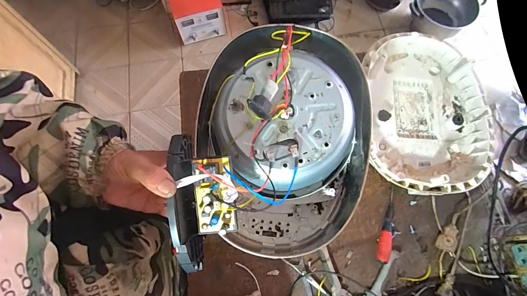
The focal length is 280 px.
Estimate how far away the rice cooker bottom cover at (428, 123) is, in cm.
57.8
